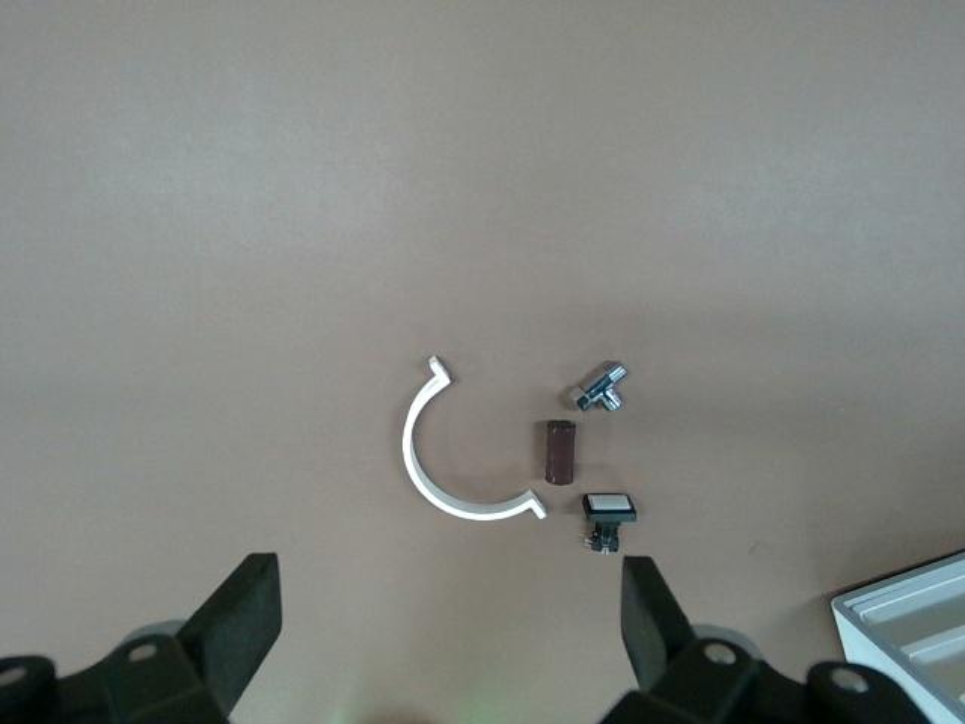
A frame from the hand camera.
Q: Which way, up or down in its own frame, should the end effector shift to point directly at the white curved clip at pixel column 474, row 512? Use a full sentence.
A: To aim directly at the white curved clip at pixel column 474, row 512, the end effector must shift, in its own frame, down.
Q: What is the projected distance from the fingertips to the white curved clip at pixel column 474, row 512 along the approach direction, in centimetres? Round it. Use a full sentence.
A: The approach-axis offset between the TCP and the white curved clip at pixel column 474, row 512 is 43 cm.
